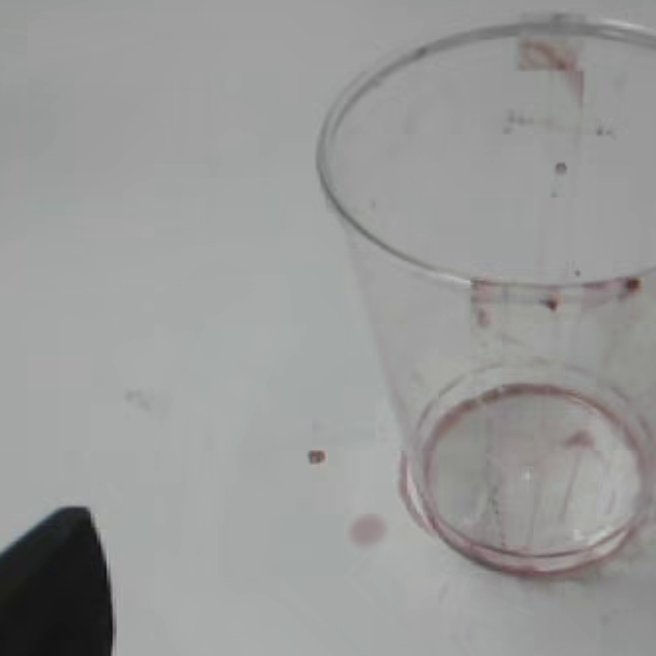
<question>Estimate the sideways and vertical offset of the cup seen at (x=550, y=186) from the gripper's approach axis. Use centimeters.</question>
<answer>Move 3.3 cm to the right and 2.7 cm up.</answer>
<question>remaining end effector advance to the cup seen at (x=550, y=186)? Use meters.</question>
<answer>0.100 m along the approach axis.</answer>
